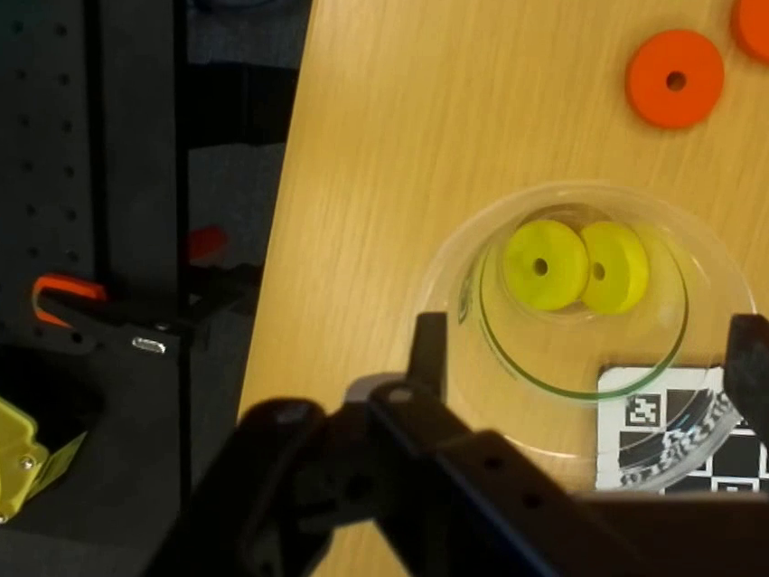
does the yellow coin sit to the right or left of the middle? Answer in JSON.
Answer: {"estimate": "right"}
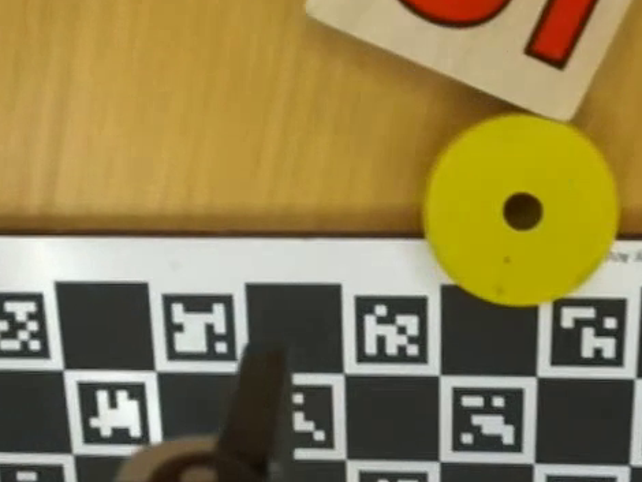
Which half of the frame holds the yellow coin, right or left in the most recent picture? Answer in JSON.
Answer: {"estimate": "right"}
